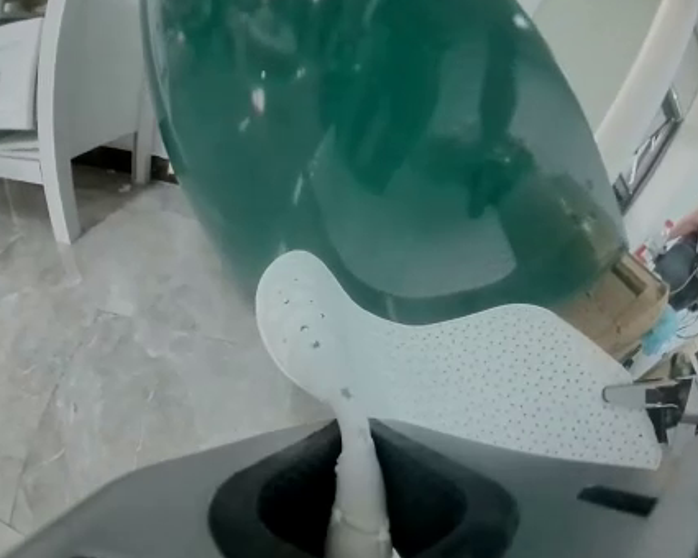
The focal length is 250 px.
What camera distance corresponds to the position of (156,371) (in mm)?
341

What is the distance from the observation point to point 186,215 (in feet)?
2.24

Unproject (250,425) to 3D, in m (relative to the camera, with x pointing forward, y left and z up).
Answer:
(0.342, 0.159, -0.233)

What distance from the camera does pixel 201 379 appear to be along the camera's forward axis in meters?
0.37

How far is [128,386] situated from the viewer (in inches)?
11.80

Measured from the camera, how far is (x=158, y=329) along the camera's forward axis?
397 mm

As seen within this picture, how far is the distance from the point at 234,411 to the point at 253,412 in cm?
3.3

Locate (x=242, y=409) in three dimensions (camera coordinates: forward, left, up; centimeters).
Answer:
(35.7, 17.7, -21.2)

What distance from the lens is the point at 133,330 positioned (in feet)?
1.22

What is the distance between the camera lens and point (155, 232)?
1.897ft

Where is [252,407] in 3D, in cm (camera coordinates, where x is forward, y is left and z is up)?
(36.5, 16.3, -21.3)

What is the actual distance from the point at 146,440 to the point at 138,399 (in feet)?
0.23

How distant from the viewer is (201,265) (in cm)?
56.2

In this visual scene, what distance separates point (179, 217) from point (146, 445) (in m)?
0.63

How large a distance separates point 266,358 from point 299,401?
105 mm

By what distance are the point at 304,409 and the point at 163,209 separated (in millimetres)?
725

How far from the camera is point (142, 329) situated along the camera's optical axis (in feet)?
1.25
